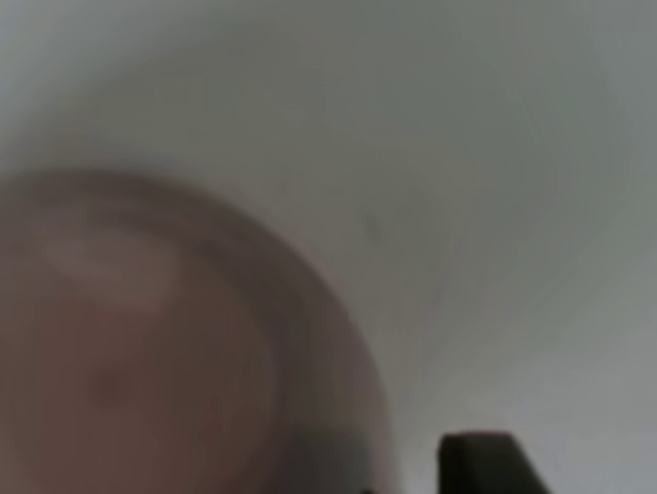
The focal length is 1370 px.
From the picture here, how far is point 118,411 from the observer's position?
0.530 ft

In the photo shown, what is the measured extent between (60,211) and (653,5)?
7.0 cm

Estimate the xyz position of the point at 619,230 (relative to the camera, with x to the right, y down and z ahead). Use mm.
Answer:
(32, -2, 149)

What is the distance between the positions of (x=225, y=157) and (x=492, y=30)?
33 millimetres

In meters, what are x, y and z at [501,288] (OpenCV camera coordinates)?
(0.019, 0.005, 0.153)

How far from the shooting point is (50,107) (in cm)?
15.3

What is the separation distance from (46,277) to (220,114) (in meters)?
0.029

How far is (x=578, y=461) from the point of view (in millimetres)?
158

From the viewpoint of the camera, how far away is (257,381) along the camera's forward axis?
160 millimetres

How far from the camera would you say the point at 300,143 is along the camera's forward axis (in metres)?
0.151

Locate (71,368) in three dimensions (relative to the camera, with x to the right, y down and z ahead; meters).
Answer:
(-0.030, 0.014, 0.161)

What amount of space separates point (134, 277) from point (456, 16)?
1.87 inches

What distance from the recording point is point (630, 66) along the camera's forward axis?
0.143m

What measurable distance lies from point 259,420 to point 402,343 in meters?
0.019

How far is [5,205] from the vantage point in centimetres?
15.8

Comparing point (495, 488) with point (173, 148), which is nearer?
point (495, 488)

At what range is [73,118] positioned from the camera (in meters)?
0.153

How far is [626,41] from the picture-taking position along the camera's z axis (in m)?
0.142

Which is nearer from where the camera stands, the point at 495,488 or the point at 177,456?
the point at 495,488
